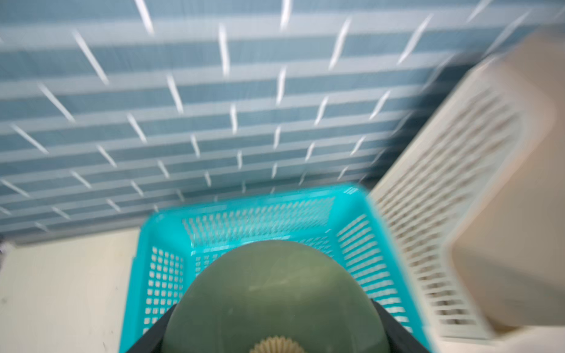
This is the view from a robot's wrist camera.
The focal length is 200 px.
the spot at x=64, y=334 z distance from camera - 29.8 cm
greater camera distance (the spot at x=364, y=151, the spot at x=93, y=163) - the spot at x=364, y=151
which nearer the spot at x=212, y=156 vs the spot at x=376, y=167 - the spot at x=212, y=156
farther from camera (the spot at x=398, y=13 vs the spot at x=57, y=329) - the spot at x=57, y=329
